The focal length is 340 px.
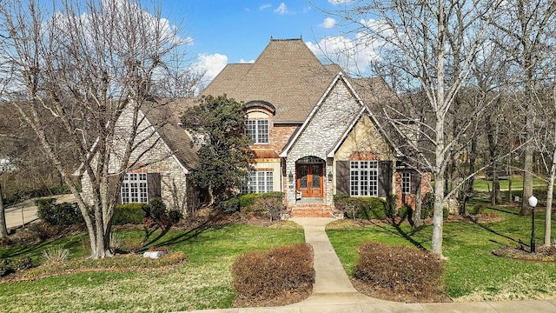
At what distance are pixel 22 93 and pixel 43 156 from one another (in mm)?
12956

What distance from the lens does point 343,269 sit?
1057cm

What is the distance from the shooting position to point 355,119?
740 inches

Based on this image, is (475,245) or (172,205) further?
(172,205)

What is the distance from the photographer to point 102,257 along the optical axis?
1205 centimetres

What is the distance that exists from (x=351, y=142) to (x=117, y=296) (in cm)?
1400

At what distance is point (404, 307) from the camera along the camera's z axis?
7848 millimetres

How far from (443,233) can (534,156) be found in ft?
72.5

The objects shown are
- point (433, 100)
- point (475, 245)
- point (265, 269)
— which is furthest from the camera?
point (475, 245)

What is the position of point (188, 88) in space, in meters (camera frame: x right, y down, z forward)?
(-3.69, -2.80, 13.87)

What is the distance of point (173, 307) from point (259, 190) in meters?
13.9

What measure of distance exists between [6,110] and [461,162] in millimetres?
34652

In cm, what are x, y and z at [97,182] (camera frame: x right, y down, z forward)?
(-627, 89, 1177)

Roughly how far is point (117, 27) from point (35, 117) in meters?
4.05

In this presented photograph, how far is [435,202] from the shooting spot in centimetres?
1046

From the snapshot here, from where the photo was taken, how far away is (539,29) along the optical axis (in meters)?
13.7

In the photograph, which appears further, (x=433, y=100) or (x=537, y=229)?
(x=537, y=229)

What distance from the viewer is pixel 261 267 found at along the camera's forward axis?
845cm

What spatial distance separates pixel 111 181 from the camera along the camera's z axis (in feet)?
63.0

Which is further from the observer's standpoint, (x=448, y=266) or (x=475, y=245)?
(x=475, y=245)

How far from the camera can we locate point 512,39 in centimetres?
1461

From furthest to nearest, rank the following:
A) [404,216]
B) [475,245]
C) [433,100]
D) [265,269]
[404,216] → [475,245] → [433,100] → [265,269]

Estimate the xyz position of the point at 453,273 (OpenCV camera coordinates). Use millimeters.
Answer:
(5182, 3442, 9961)
